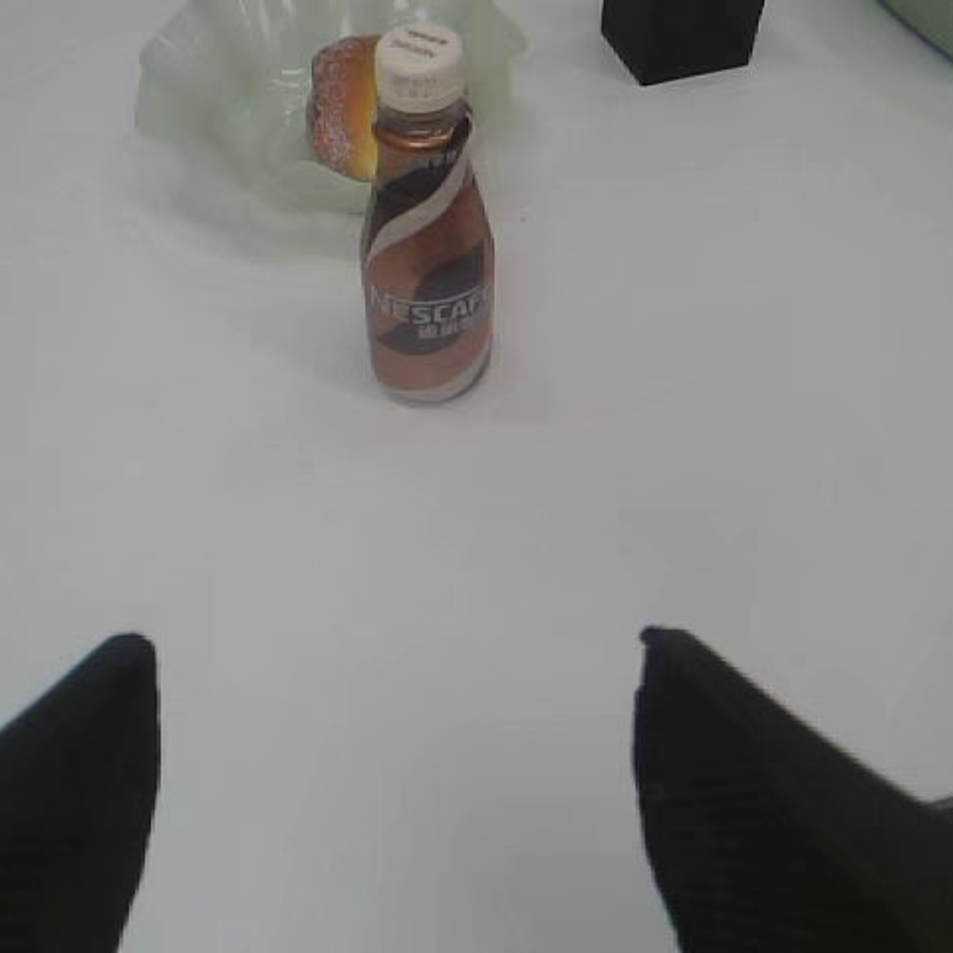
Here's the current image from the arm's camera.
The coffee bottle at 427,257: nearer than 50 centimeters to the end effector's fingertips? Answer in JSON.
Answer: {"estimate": true}
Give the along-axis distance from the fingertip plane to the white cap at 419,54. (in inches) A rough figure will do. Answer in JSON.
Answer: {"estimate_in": 11}
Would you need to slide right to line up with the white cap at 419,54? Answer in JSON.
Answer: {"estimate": true}
